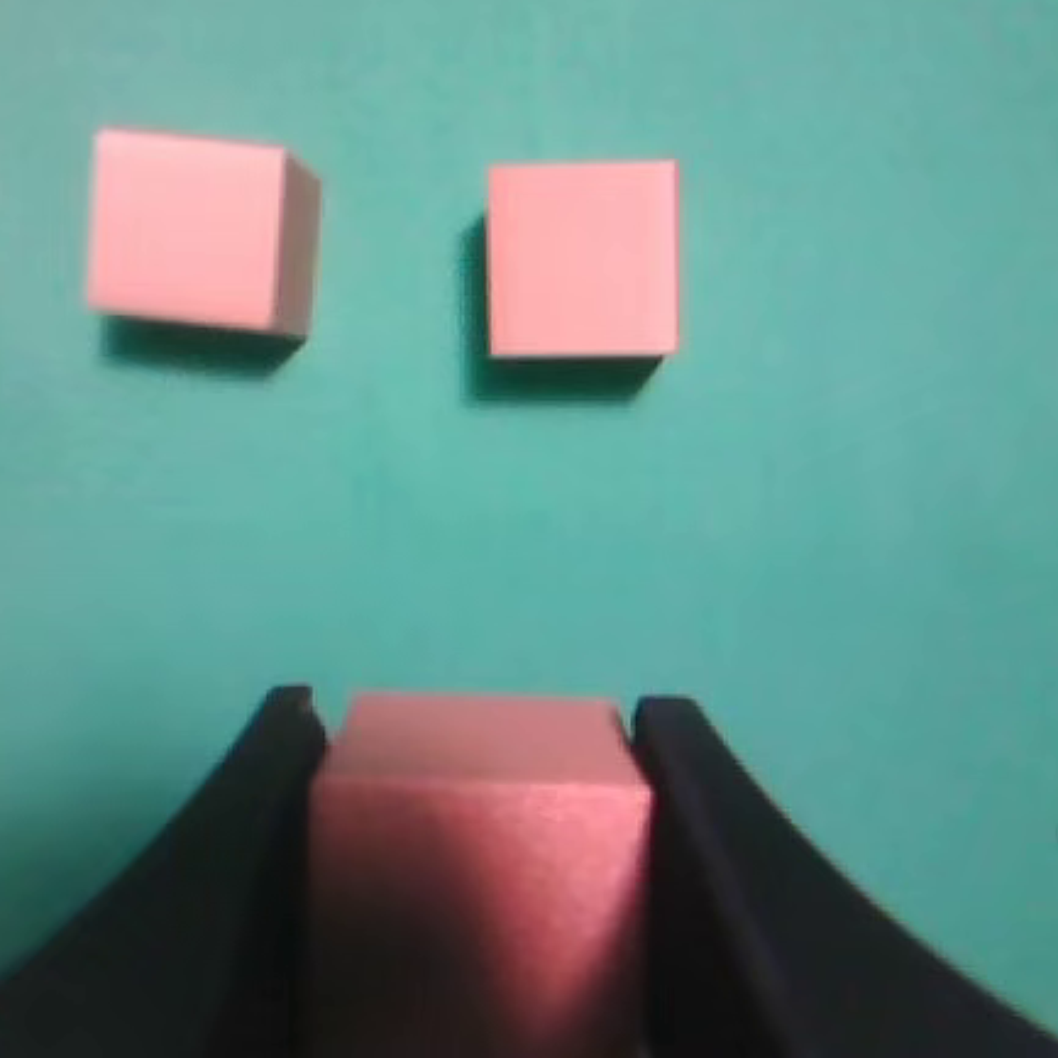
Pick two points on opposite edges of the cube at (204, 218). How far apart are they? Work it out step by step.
Real size ≈ 2.8 cm
Opposite edges: (193, 322), (213, 140)
Size in pixels = √((213 - 193)² + (322 - 140)²) = 183 px
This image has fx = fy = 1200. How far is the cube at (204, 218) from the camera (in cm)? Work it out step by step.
Depth = focal length · real size / size in pixels = 1200 · 2.8 / 183 = 18.4 cm
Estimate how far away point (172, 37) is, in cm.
21.8
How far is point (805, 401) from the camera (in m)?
0.220
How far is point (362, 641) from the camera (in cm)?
21.6
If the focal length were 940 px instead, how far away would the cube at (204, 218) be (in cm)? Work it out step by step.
Depth = focal length · real size / size in pixels = 940 · 2.8 / 183 = 14.4 cm
